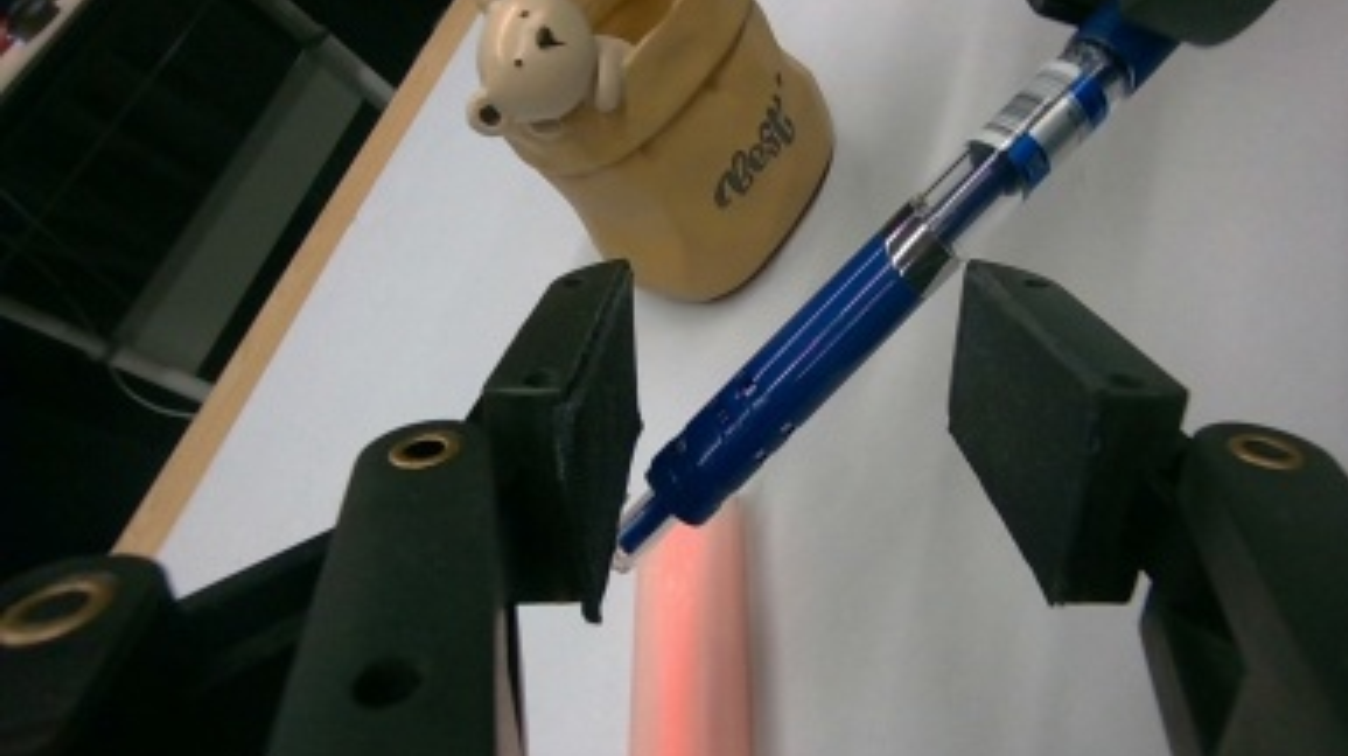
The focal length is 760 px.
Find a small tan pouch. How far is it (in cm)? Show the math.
Position in the image: (688, 173)
Edge pixels: (564, 199), (754, 8)
Span in the image = sqrt((754 - 564)^2 + (199 - 8)^2) = 269 px
Actual span ≈ 7.2 cm
Distance from the camera = focal length * actual span / span in the image = 760 * 7.2 / 269 = 20.3 cm
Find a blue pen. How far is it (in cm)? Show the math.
Position in the image: (887, 278)
Edge pixels: (849, 259), (904, 314)
Span in the image = sqrt((904 - 849)^2 + (314 - 259)^2) = 78 px
Actual span ≈ 1.1 cm
Distance from the camera = focal length * actual span / span in the image = 760 * 1.1 / 78 = 10.7 cm
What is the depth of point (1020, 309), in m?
0.091
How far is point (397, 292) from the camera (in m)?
0.345
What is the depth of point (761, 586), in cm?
18.5
